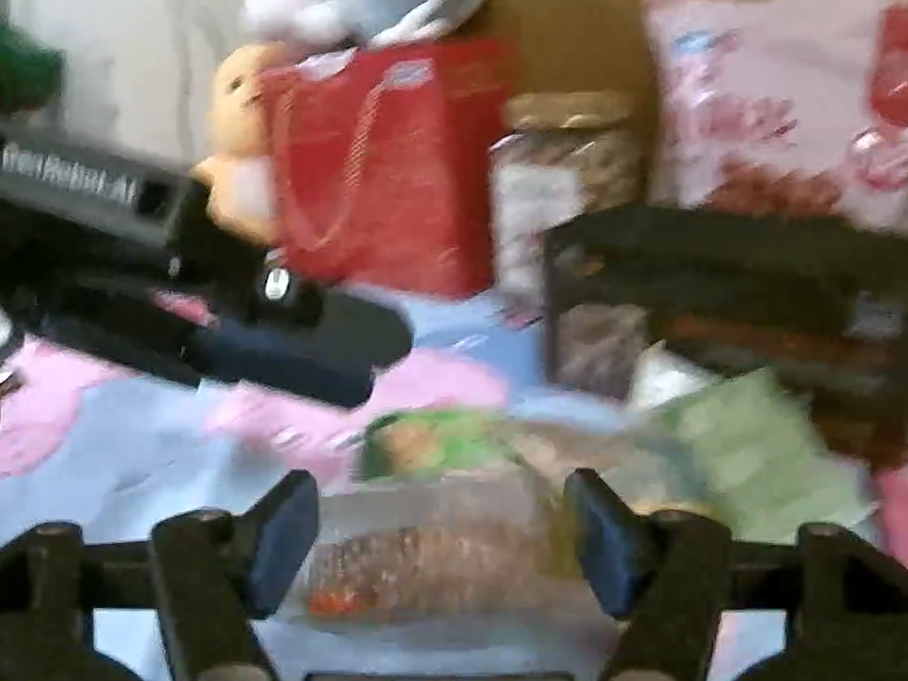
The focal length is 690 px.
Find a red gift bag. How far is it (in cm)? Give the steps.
Location: (381, 142)
Edges: (387, 49), (387, 286)
Apparent size = 286 - 49 = 237 px
True size ≈ 18.5 cm
Depth = focal length · true size / apparent size = 690 · 18.5 / 237 = 53.9 cm
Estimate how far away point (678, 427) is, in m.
0.24
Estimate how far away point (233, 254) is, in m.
0.15
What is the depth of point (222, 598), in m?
0.07
